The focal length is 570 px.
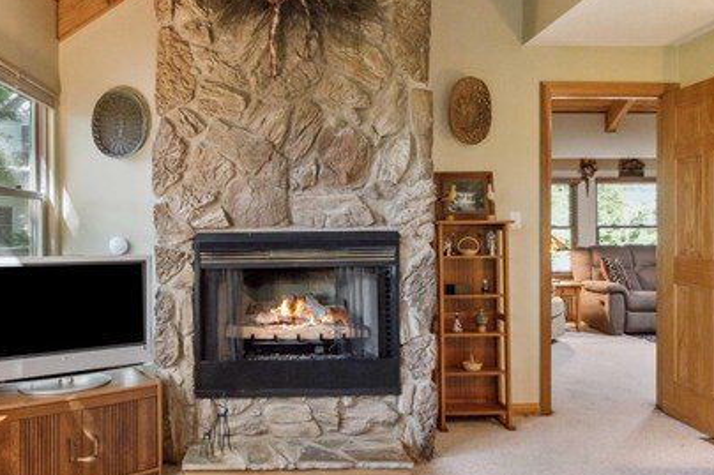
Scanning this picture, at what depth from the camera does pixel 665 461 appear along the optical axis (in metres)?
3.29

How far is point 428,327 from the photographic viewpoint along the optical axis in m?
3.25

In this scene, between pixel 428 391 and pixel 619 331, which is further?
pixel 619 331

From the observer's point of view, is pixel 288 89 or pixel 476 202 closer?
pixel 288 89

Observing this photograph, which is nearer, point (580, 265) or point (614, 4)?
point (614, 4)

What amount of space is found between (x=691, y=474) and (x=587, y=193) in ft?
21.3

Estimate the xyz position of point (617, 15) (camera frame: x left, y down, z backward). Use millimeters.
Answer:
(-1522, -1311, -3598)

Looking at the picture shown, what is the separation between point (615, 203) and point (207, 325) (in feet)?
25.9

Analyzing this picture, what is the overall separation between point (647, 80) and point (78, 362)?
407 centimetres

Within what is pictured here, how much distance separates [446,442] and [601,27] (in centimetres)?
277

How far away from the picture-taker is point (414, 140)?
3.29 meters

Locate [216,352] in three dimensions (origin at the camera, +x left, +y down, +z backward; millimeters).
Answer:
(785, 639, -3086)

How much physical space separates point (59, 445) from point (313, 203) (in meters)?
1.76

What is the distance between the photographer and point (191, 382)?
9.96 feet

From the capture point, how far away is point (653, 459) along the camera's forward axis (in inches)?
130

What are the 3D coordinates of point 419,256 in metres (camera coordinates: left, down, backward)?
(-0.34, 0.11, -3.25)

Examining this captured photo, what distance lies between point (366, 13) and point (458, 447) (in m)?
2.56

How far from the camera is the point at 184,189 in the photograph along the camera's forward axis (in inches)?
121

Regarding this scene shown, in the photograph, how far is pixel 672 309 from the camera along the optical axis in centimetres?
404

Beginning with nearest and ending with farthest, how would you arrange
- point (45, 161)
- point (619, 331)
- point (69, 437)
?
point (69, 437)
point (45, 161)
point (619, 331)

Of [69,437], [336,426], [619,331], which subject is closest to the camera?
[69,437]

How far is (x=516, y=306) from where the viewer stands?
161 inches

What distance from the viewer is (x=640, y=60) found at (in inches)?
166
